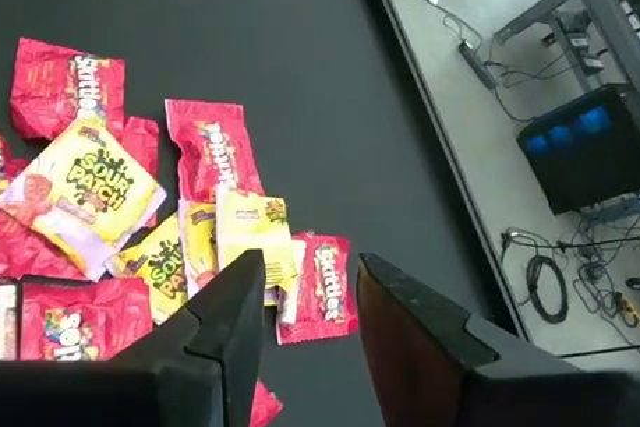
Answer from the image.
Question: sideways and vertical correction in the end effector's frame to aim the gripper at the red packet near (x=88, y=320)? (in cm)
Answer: left 12.2 cm and down 11.3 cm

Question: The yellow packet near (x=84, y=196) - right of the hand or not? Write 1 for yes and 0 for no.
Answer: 0

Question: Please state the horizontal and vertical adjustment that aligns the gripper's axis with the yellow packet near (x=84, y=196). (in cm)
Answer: left 12.8 cm and down 4.6 cm

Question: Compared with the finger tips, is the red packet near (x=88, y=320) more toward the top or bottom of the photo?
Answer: bottom

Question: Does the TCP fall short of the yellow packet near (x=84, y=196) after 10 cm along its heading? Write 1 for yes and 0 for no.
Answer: 1

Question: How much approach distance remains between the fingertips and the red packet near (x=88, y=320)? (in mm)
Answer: 130 mm

